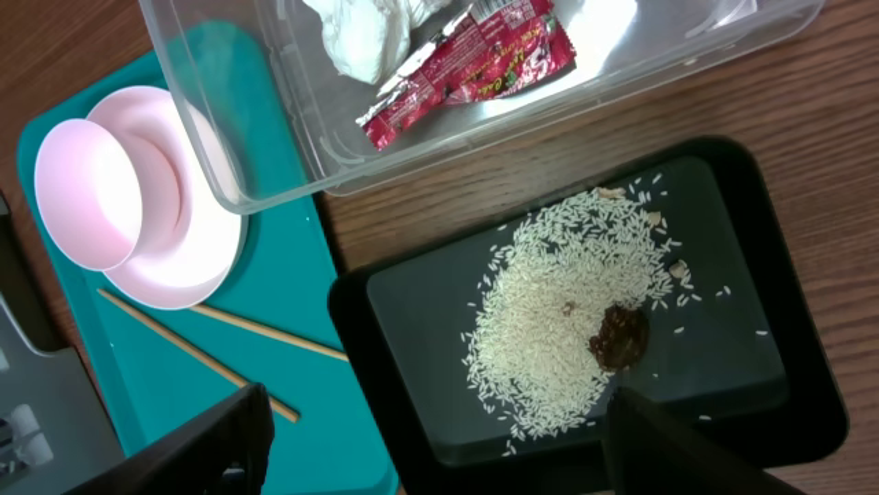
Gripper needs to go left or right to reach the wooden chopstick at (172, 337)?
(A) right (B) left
(B)

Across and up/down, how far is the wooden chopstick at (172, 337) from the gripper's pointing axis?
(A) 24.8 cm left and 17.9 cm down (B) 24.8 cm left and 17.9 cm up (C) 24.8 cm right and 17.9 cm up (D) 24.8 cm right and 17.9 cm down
(A)

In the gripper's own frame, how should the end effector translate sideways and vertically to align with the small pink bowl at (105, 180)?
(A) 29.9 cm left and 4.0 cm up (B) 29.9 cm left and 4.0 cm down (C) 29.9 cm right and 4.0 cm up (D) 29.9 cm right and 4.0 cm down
(B)

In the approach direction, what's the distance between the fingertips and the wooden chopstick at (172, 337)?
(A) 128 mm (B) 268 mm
(B)

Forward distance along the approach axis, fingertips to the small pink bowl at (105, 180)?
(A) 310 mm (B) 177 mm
(A)

